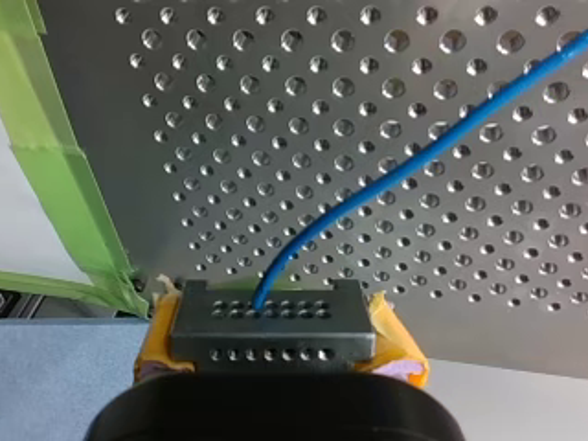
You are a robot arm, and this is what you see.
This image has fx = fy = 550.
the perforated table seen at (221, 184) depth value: 0.291 metres
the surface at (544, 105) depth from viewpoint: 0.225 metres
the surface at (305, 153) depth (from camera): 0.264 metres
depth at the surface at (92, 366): 0.430 metres
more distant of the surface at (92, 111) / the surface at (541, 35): The surface at (92, 111)
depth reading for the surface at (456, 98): 0.229 metres
